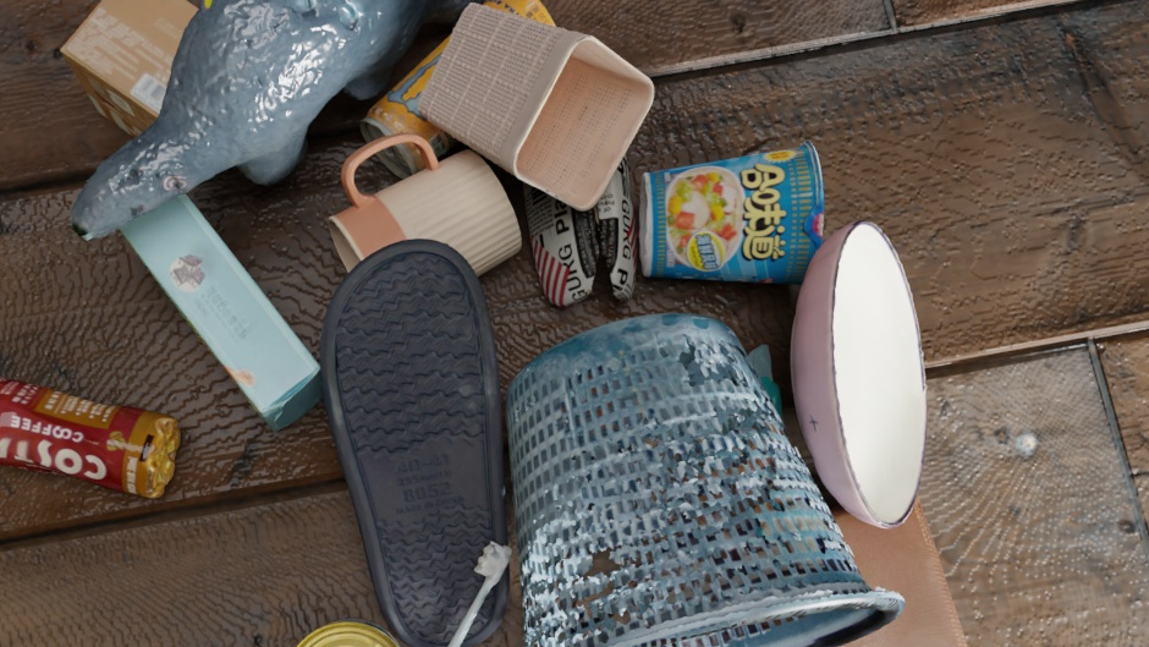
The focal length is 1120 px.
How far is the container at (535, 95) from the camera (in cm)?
71.3
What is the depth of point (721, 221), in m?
0.706
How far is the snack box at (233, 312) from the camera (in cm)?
75.1
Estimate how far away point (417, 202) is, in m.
0.708
